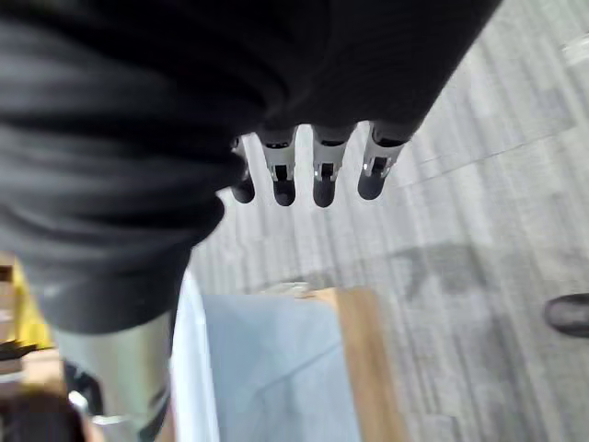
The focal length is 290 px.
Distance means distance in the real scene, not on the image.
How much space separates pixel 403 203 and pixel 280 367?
45.6 cm

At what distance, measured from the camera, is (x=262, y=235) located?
3.032 feet

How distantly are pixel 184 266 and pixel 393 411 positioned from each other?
678mm

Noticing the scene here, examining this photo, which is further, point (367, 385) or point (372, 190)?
point (367, 385)

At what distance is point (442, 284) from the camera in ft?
1.93

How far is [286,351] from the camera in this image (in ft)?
1.24

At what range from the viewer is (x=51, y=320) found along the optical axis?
6.2cm

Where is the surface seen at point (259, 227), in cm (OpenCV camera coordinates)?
(-6.2, -2.3, 93.4)

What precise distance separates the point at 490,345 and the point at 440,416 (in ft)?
0.59

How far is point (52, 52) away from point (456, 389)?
72.6 cm

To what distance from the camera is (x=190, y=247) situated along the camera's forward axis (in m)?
0.07

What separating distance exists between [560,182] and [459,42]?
1.954 feet

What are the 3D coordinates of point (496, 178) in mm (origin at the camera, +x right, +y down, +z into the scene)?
(402, -105, 538)

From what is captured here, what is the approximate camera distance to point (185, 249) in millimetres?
66

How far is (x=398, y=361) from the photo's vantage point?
638 millimetres

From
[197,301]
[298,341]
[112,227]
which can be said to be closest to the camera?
[112,227]

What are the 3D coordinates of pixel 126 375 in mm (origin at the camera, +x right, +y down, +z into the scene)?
(-37, 34, 71)

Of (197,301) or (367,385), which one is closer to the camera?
(197,301)

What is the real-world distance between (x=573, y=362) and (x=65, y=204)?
2.253 feet

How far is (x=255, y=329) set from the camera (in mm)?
342

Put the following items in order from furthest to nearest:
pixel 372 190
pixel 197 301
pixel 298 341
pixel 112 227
pixel 298 341 → pixel 197 301 → pixel 372 190 → pixel 112 227

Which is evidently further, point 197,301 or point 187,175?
point 197,301

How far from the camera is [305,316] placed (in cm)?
42.8
